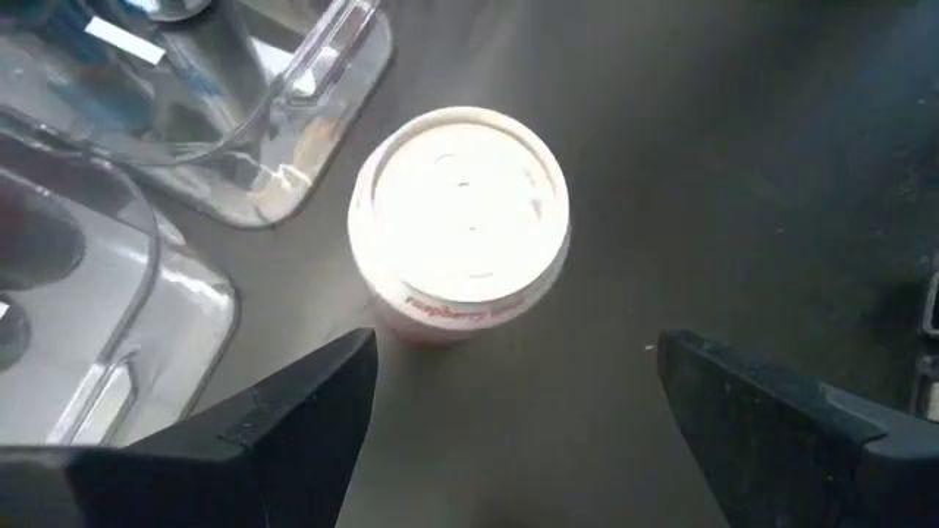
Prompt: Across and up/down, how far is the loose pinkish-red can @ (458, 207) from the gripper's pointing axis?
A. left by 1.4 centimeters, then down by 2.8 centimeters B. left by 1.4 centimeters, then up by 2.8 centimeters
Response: B

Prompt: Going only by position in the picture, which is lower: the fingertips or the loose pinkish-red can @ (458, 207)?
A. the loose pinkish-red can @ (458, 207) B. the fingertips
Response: B

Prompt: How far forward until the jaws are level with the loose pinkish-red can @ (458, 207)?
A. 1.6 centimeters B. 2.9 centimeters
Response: B

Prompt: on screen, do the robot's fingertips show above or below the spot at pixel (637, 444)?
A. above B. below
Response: A

